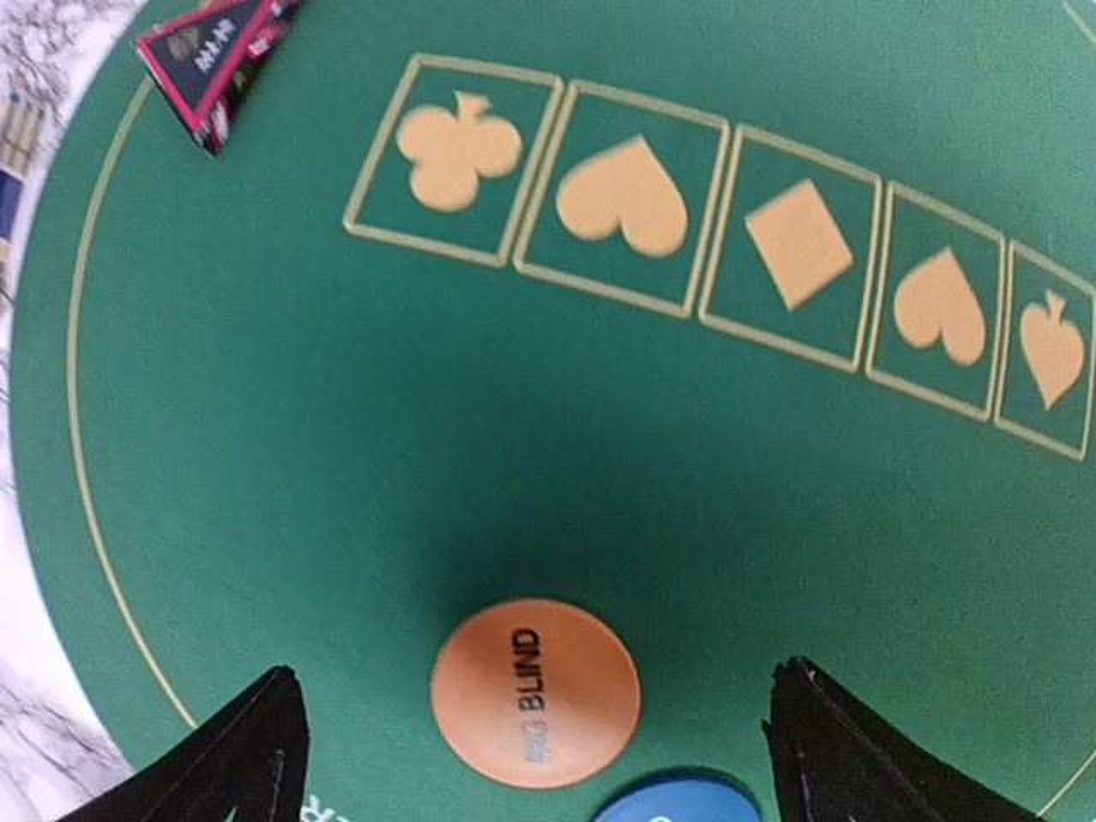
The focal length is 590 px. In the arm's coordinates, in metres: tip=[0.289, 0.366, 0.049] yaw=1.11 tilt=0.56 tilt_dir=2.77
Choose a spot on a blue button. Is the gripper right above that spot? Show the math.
Blue button: at (690, 797)
Going straight down, the gripper lands at: (547, 651)
Gap right in the picture ≈ 0.036 m
Gap up in the picture ≈ -0.043 m
Picture right, in the arm's axes = (cos(yaw), sin(yaw)) = (cos(1.11), sin(1.11)) = (0.445, 0.896)
Picture up, in the arm's axes = (-sin(yaw), cos(yaw)) = (-0.896, 0.445)
Move = gap right × picture right + gap up × picture up = 0.036 × (0.445, 0.896) + (-0.043) × (-0.896, 0.445) = (0.055, 0.013) m
New position = tip + move = (0.289, 0.366) + (0.055, 0.013) = (0.344, 0.379) m
Length of the move = √(0.055² + 0.013²) = 0.057 m
Lined up (within 0.02 m)? 0.057 ≥ 0.02, so no
